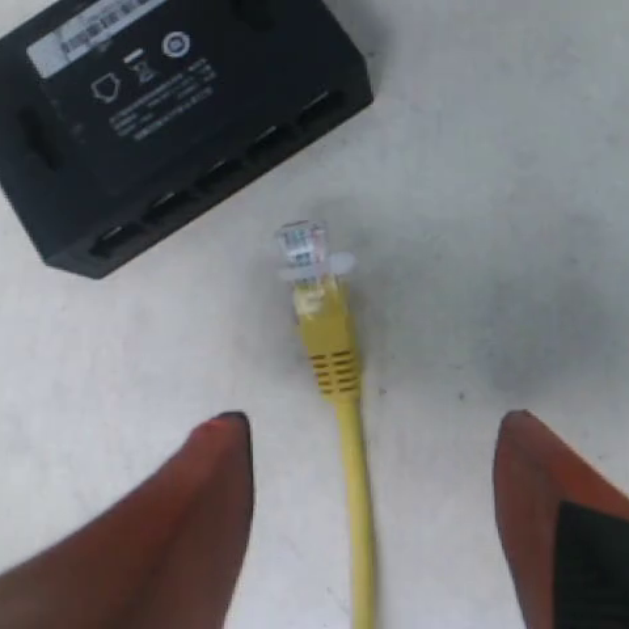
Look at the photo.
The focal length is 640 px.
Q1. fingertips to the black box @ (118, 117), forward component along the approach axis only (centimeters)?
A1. 4.4

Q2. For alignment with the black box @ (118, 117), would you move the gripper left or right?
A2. left

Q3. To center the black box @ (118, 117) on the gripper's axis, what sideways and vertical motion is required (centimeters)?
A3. 5.6 to the left; 5.6 up

